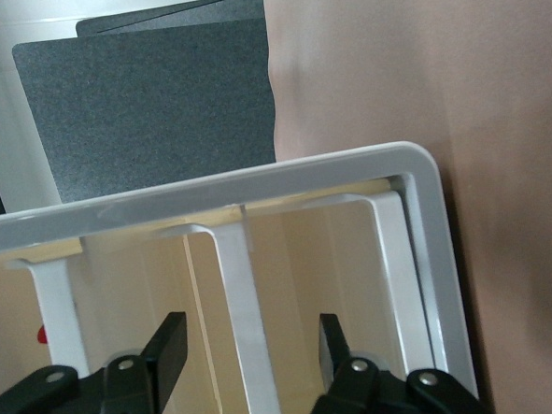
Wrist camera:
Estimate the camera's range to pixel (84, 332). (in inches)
5 inches
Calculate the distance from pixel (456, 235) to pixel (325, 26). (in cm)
18 centimeters
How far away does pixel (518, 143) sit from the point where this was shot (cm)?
11 centimeters
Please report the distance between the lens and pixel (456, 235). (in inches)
6 inches
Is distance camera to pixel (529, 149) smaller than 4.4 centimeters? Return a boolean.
false
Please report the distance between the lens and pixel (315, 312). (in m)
0.21 meters
